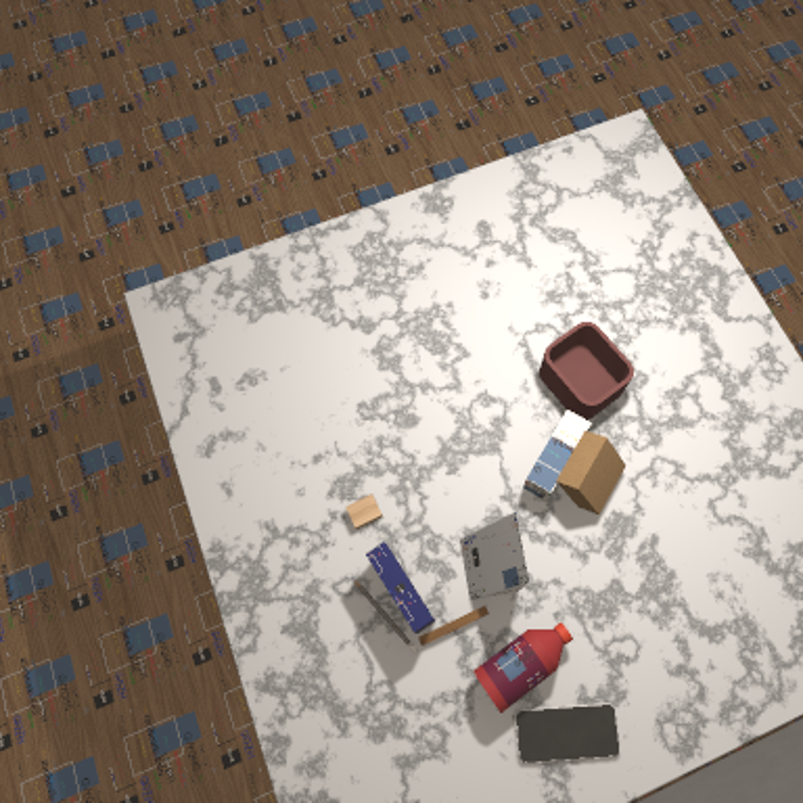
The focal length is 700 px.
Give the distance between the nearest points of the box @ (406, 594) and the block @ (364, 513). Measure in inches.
2.0 inches.
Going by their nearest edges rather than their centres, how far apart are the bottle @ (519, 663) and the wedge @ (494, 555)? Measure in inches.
2.3 inches.
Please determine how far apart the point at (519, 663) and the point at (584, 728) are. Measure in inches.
5.7 inches.
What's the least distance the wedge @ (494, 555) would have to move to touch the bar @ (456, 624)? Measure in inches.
0.5 inches.
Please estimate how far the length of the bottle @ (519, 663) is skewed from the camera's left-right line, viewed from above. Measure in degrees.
33°.
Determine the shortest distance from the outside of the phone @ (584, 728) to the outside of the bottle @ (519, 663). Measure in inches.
0.8 inches.
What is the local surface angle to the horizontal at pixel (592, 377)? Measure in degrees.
1°.
